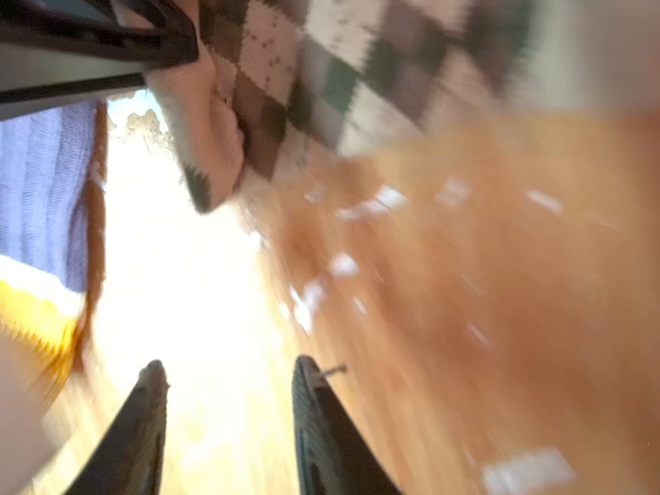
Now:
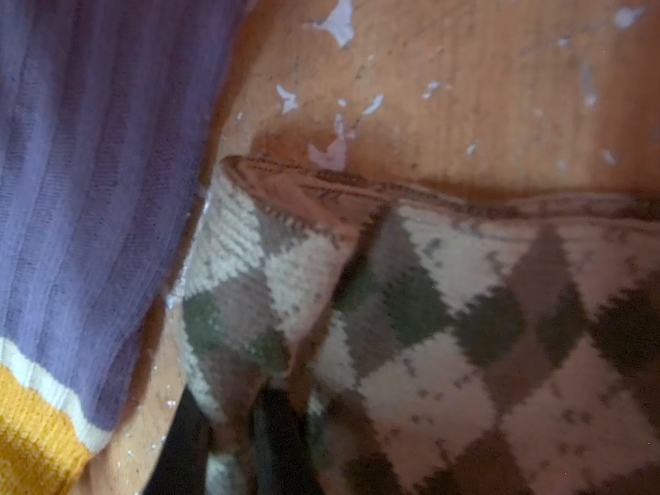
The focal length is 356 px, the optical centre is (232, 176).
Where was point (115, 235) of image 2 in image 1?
[54, 141]
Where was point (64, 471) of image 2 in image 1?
[58, 346]
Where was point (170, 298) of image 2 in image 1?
[103, 183]
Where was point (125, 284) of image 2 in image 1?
[67, 172]
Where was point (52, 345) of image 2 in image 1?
[31, 241]
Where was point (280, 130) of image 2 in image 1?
hidden
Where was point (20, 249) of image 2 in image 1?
out of view
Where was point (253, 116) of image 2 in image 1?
hidden
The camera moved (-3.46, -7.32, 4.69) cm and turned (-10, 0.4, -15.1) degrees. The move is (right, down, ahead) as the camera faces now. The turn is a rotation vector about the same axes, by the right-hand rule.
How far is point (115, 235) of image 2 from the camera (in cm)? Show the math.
Match in image 1: (54, 141)
Lens distortion: small
Corrected for the turn = (54, 141) rotated by (10, -0.4, 15.1) degrees = (67, 28)
Parallax in y = 28 - 235 = -207 px
Pixels from centre = 28 - 176 = -148 px
Depth = (focal length * move down - pixels from centre * move ahead) / parallax = (356 * (-7.32) - (-148) * 4.69) / (-207) = (-2605.92 - (-694.12)) / (-207) = -1911.8 / (-207) = 9.2 cm
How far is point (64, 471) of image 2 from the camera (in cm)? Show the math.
Match in image 1: (58, 346)
Lens distortion: small, but non-square pixels can throw off triangulation
Estimated depth: about 12.0 cm
